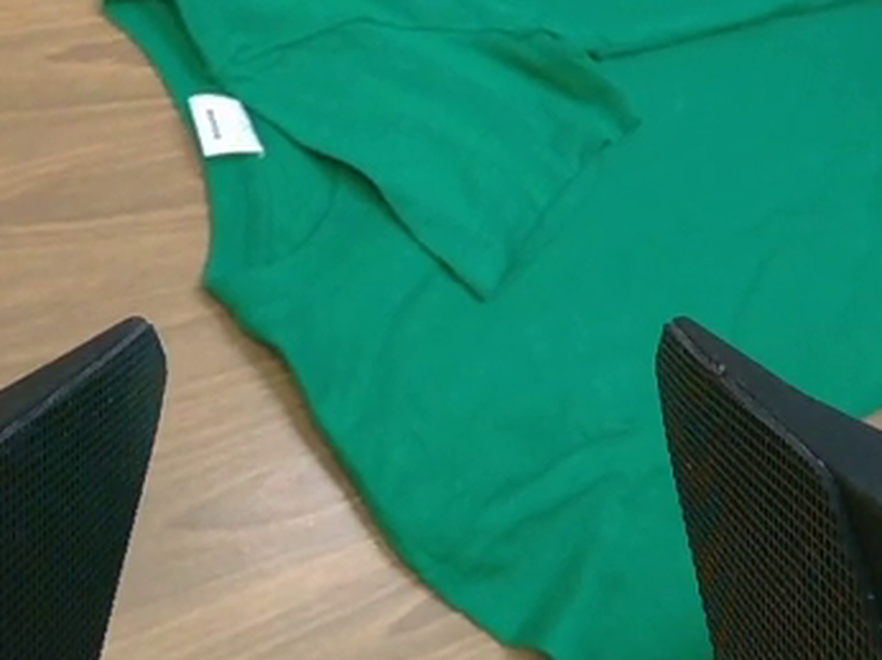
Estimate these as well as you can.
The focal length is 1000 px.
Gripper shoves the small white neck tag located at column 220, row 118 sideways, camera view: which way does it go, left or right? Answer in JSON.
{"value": "left"}

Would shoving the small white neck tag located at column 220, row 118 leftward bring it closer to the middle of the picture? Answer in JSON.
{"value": "no"}

